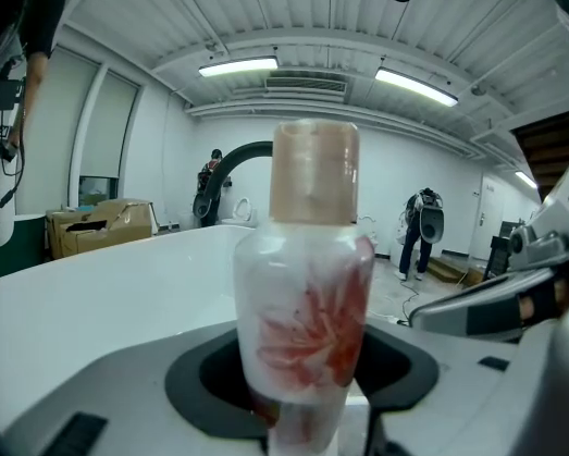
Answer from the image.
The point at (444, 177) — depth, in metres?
2.519 m.
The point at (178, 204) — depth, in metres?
3.521 m.
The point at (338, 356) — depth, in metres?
0.057 m.
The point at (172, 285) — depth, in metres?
0.720 m.
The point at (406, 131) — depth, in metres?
2.446 m.
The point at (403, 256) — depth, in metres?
2.047 m.
